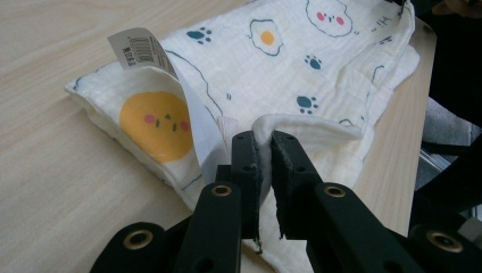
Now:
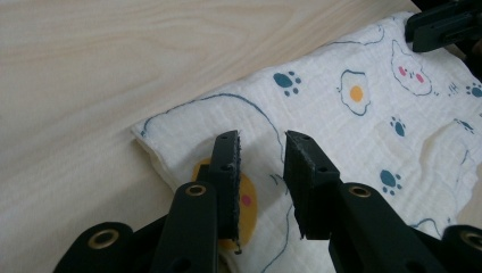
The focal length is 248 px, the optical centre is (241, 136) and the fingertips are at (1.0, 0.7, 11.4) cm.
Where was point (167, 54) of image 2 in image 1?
[100, 11]
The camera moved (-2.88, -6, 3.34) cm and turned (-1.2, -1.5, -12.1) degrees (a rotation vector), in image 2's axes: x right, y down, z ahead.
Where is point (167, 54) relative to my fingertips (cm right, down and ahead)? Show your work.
In image 1: (100, 11)
Lens distortion: small
Without the rotation = (100, 11) rotated by (1.2, 1.5, 12.1) degrees = (136, -20)
Shift in y = -20 - 54 = -74 px
Pixels from centre = -20 - 136 = -156 px
Depth = (focal length * move down - pixels from centre * move ahead) / shift = (248 * (-6) - (-156) * 3.34) / (-74) = (-1488 - (-521.04)) / (-74) = -966.96 / (-74) = 13.1 cm
Right of the camera = (x - centre x) * depth / focal length = (167 - 241) * 13.1 / 248 = -3.9 cm
Down from the camera = (y - centre y) * depth / focal length = (54 - 136) * 13.1 / 248 = -4.3 cm
From the fingertips = (right, down, depth) - fingertips = (-3.9, -4.3, 13.1) - (1.0, 0.7, 11.4) = (-4.9, -5.0, 1.7) cm
Is that point where the fingertips would close? no
